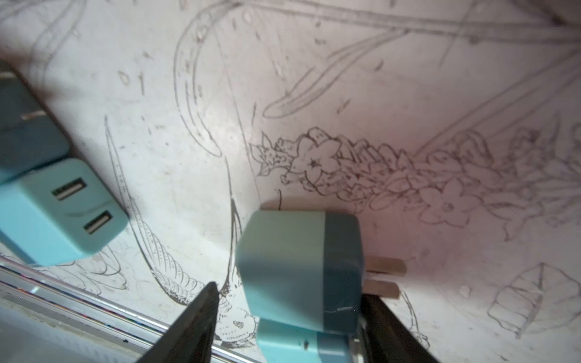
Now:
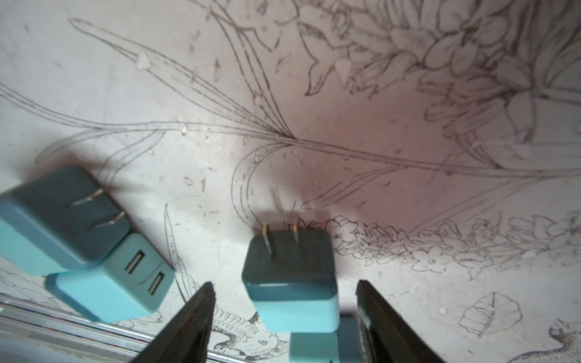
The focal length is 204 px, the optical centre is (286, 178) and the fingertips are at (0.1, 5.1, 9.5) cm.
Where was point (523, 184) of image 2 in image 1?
out of view
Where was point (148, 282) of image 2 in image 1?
[86, 217]
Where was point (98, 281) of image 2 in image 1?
[15, 200]
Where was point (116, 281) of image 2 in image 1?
[37, 203]
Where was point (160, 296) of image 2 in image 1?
[103, 239]
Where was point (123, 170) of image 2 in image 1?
[51, 65]
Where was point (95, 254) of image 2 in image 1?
[8, 162]
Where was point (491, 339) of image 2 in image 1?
[535, 342]
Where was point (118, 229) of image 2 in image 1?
[49, 144]
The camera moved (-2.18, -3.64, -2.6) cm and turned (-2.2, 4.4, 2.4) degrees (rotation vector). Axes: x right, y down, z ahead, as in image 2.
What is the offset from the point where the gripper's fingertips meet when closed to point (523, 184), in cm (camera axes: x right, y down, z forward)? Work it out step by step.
Match in image 1: out of view, so can't triangulate
Estimated depth ≈ 8.2 cm
Right of the camera = (x − centre x) × depth / focal length = (523 − 286) × 8.2 / 204 = 9.5 cm
Down from the camera = (y − centre y) × depth / focal length = (184 − 178) × 8.2 / 204 = 0.2 cm
Offset = (right, down, depth) − fingertips = (9.5, 0.2, 8.2) − (0.1, 5.1, 9.5) = (9.4, -4.9, -1.3) cm
Between the fingers? no
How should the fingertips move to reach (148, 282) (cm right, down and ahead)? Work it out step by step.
Match in image 1: (86, 217)
Lens distortion: small
Without the rotation = (86, 217) rotated by (2.2, -4.4, -2.4) degrees = (56, 221)
Shift in x = 56 − 148 = -92 px
Pixels from centre = 56 − 286 = -230 px
Depth = (focal length × move right − pixels from centre × move ahead) / shift = (204 × (-2.18) − (-230) × (-2.6)) / (-92) = (-444.72 − 598) / (-92) = -1042.72 / (-92) = 11.3 cm
Right of the camera ≈ -7.6 cm
Down from the camera ≈ 5.4 cm
Offset = (right, down, depth) − fingertips = (-7.6, 5.4, 11.3) − (0.1, 5.1, 9.5) = (-7.7, 0.3, 1.8) cm
Between the fingers? no
